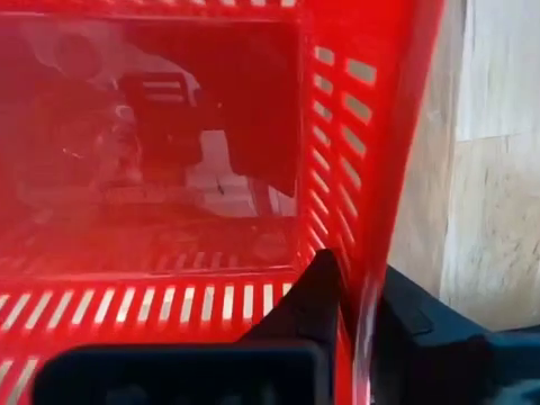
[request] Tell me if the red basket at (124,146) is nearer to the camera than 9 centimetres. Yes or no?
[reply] No
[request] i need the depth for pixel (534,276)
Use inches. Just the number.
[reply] 6.0
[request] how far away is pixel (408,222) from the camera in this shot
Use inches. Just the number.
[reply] 5.4
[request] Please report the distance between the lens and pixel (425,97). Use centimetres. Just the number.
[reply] 11.3
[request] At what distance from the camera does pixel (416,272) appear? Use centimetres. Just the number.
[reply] 14.9
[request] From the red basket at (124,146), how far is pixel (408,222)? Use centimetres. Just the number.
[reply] 10.4
